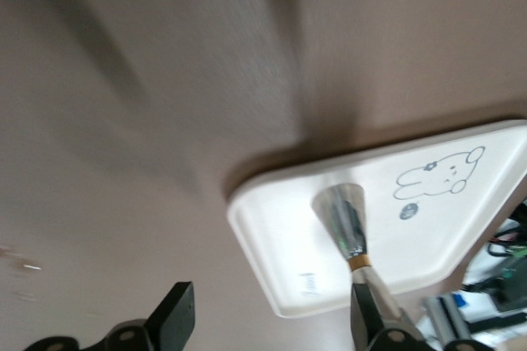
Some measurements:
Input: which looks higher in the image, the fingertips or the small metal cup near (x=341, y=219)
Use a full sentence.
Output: The small metal cup near (x=341, y=219) is higher in the image.
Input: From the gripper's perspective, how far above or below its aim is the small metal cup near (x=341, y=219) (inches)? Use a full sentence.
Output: In the gripper frame, the vertical correction needed to align with the small metal cup near (x=341, y=219) is 1.0 inches up.
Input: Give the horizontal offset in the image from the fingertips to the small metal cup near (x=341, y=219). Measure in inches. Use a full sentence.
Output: Centering the tool tip on the small metal cup near (x=341, y=219) calls for a sideways translation of 1.7 inches to the right.
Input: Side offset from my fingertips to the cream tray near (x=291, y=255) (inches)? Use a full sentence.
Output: With respect to the gripper tips, the lateral displacement of the cream tray near (x=291, y=255) is 0.3 inches to the right.
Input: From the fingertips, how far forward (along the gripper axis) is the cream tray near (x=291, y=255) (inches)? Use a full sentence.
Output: The along-axis distance from the fingertips to the cream tray near (x=291, y=255) works out to 6.4 inches.
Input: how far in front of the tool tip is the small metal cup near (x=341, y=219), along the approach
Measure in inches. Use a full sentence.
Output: In the gripper's forward direction, the gap from the tips to the small metal cup near (x=341, y=219) measures 3.3 inches.
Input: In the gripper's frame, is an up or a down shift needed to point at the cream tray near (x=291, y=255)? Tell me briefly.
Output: Go down.
